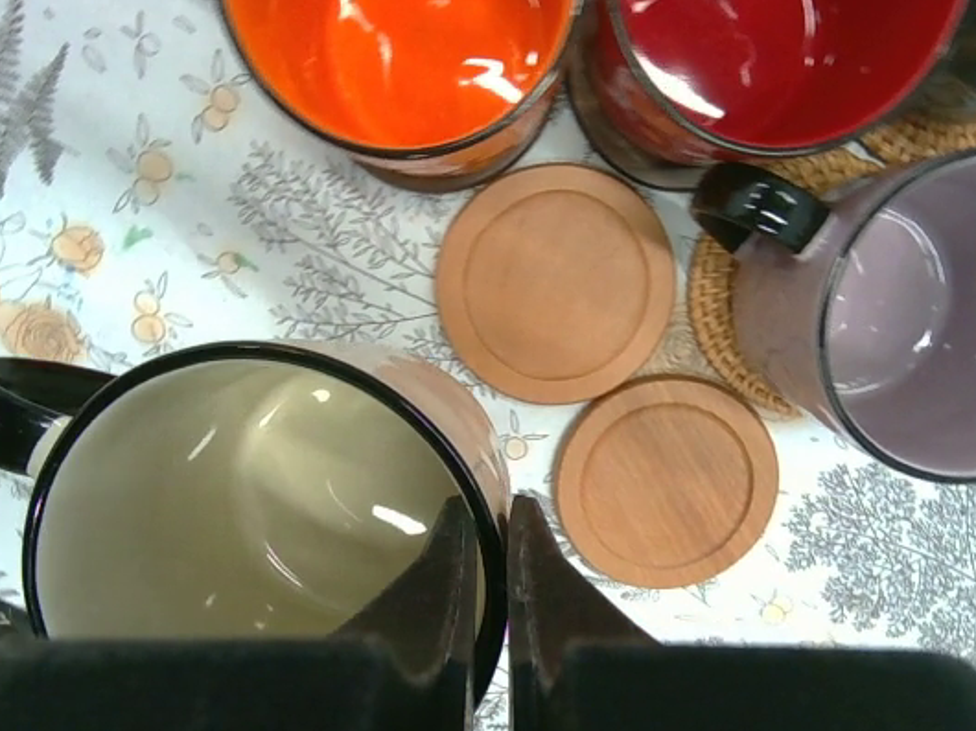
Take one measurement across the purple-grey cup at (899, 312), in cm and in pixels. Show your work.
Physical size ≈ 8.0 cm
Edges: (890, 173), (911, 474)
Size in the image = √((911 - 890)² + (474 - 173)²) = 302 px
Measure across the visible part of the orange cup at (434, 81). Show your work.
Physical size ≈ 7.4 cm
Edges: (256, 81), (560, 81)
Size in the image = 560 - 256 = 304 px
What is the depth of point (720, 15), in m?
0.25
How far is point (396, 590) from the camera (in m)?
0.10
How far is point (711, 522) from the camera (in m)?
0.29
